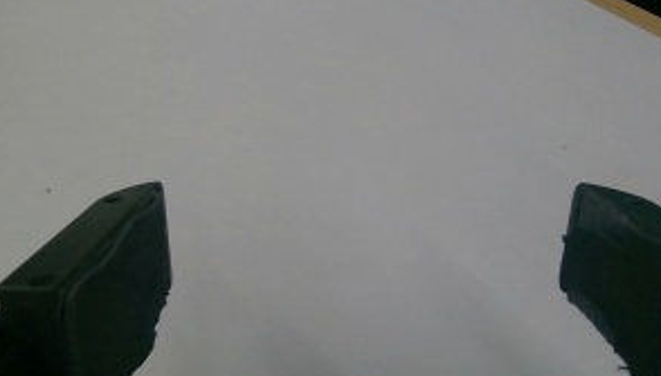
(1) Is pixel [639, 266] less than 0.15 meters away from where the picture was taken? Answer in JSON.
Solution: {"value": true}
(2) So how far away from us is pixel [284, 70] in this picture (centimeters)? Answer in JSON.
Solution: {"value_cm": 23.2}
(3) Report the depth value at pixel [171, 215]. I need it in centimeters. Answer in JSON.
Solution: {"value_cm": 16.5}
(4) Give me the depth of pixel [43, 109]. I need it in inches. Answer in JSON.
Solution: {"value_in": 7.4}
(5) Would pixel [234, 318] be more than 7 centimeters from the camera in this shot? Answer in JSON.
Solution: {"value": true}
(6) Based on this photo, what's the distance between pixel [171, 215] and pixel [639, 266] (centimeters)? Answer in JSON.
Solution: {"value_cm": 13.5}
